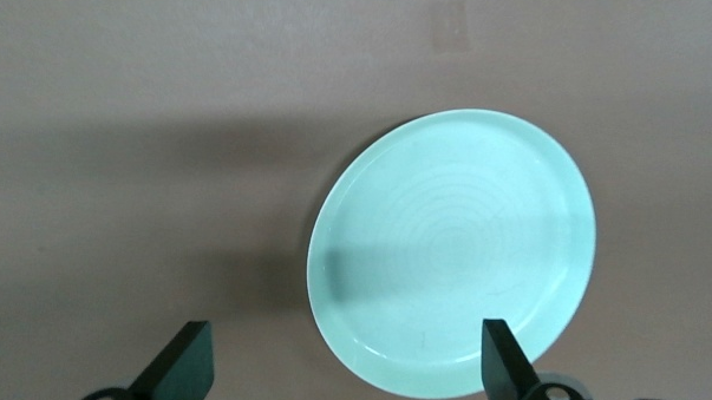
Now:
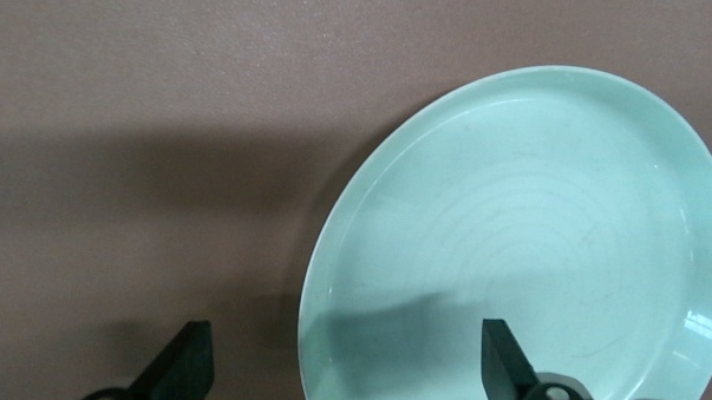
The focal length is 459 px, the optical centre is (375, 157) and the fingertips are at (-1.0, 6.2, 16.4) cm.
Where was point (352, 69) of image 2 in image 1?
[342, 107]
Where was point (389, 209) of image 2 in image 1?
[365, 194]
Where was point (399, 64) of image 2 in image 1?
[373, 104]
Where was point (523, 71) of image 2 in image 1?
[451, 111]
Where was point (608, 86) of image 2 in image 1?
[510, 121]
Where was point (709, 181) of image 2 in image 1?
[576, 182]
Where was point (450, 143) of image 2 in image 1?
[405, 154]
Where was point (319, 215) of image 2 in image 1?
[321, 197]
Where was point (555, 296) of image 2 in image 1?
[474, 253]
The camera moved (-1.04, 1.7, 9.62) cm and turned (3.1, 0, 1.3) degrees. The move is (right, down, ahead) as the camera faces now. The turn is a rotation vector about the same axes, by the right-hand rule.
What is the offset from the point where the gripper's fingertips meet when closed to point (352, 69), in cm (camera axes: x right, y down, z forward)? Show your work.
In image 1: (342, 107)
Lens distortion: small
Without the rotation = (342, 107) rotated by (-3.1, 0, -1.3) degrees = (341, 133)
Parallax in y = 133 - 69 = 64 px
Pixels from centre = 133 - 157 = -24 px
Depth = (focal length * move down - pixels from centre * move ahead) / parallax = (459 * 1.7 - (-24) * 9.62) / 64 = (780.3 - (-230.88)) / 64 = 1011.18 / 64 = 15.8 cm
Right of the camera = (x - centre x) * depth / focal length = (352 - 375) * 15.8 / 459 = -0.8 cm
Down from the camera = (y - centre y) * depth / focal length = (69 - 157) * 15.8 / 459 = -3.0 cm
Offset = (right, down, depth) - fingertips = (-0.8, -3.0, 15.8) - (-1.0, 6.2, 16.4) = (0.2, -9.2, -0.6) cm
Between the fingers? no
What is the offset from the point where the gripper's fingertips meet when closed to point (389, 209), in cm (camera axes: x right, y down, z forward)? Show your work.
In image 1: (365, 194)
Lens distortion: small
Without the rotation = (365, 194) rotated by (-3.1, 0, -1.3) degrees = (366, 219)
Parallax in x = 366 - 389 = -23 px
Pixels from centre = 366 - 375 = -9 px
Depth = (focal length * move right - pixels from centre * move ahead) / parallax = (459 * (-1.04) - (-9) * 9.62) / (-23) = (-477.36 - (-86.58)) / (-23) = -390.78 / (-23) = 17.0 cm
Right of the camera = (x - centre x) * depth / focal length = (389 - 375) * 17.0 / 459 = 0.5 cm
Down from the camera = (y - centre y) * depth / focal length = (209 - 157) * 17.0 / 459 = 1.9 cm
Offset = (right, down, depth) - fingertips = (0.5, 1.9, 17.0) - (-1.0, 6.2, 16.4) = (1.5, -4.3, 0.6) cm
Between the fingers? no
